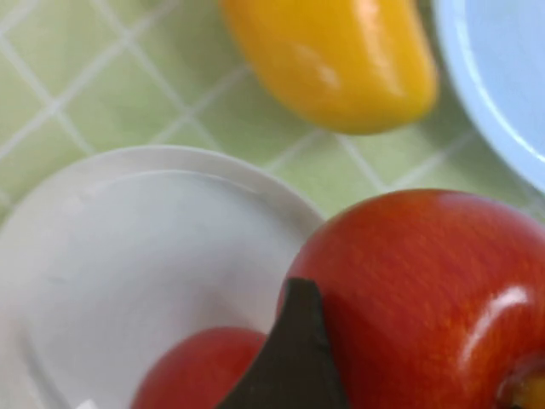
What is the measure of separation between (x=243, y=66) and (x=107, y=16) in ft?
0.222

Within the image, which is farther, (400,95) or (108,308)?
(108,308)

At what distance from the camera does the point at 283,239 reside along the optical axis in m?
0.242

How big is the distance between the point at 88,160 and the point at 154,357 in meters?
0.104

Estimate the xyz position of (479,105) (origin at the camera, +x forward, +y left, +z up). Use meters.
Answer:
(0.216, -0.088, 0.044)

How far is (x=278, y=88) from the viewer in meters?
0.200

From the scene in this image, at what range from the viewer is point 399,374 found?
3.72 inches

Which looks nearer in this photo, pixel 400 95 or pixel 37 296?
pixel 400 95

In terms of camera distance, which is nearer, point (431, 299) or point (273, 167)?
point (431, 299)

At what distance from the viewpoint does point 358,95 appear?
18.6 centimetres

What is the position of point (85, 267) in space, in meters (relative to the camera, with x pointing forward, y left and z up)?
(0.259, 0.092, -0.028)

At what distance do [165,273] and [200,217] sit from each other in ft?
0.111

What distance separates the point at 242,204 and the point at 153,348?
3.47 inches

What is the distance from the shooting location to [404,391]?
0.308 feet

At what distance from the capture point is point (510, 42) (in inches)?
8.43

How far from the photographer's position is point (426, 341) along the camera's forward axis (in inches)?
3.70

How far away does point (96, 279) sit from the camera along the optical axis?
259 mm

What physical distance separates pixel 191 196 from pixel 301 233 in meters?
0.055

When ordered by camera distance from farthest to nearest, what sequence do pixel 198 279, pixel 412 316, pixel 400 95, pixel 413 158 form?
pixel 198 279 → pixel 413 158 → pixel 400 95 → pixel 412 316

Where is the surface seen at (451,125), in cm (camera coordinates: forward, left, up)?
(22.6, -8.0, 3.7)

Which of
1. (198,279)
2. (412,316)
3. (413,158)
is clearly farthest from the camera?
(198,279)

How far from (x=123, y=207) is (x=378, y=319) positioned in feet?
0.586

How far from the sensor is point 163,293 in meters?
0.256
